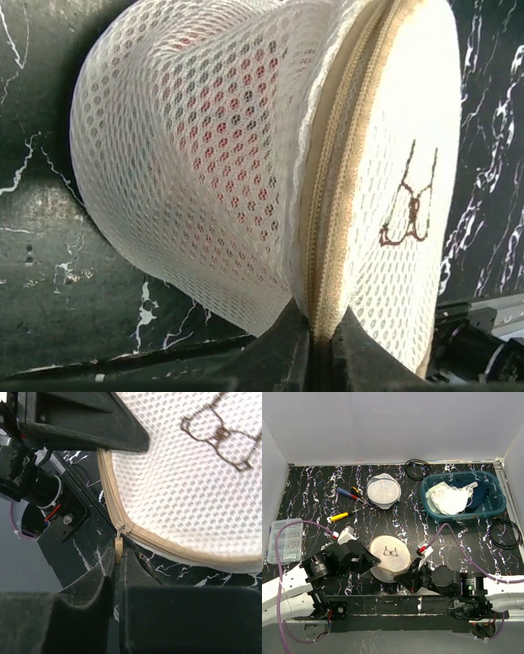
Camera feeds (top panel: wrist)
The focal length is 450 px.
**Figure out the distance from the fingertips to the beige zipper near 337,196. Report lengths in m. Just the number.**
0.05

